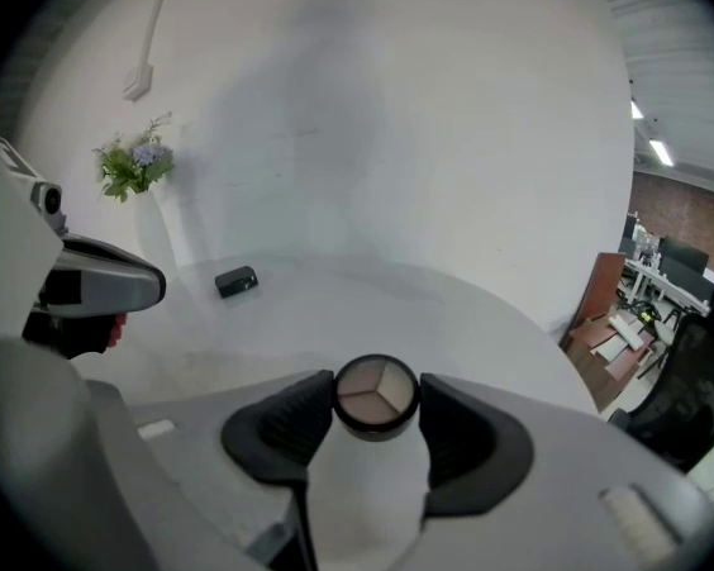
Q1. Is the small round eyeshadow compact at column 376, row 394 nearer to the camera than the point at column 446, row 443, or the other way round?
A1. The point at column 446, row 443

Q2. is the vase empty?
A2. No, it has flowers and green leaves in it.

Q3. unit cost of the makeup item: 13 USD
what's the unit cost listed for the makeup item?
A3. 13 USD

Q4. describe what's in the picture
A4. A wrist view of a gripper holding a small round three-color compact over a white table, with a flower vase and a small black object near the wall and an office area off to the right.

Q5. How do the point at column 290, row 125 and the point at column 465, row 255 compare, which is closer to the camera?
A5. The point at column 290, row 125

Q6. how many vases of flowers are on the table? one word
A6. One

